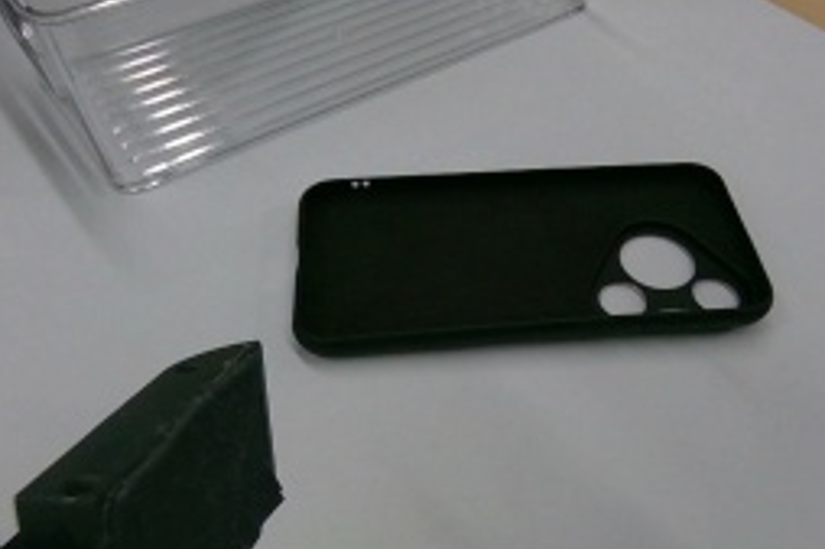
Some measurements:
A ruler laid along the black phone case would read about 7 inches.
